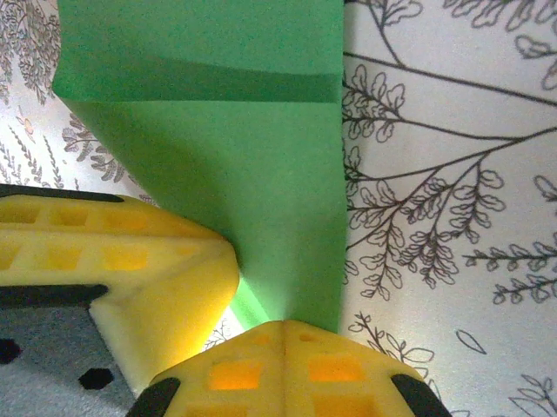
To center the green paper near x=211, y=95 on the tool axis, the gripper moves 2 centimeters to the left and 6 centimeters up.
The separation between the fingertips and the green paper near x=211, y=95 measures 7 centimeters.
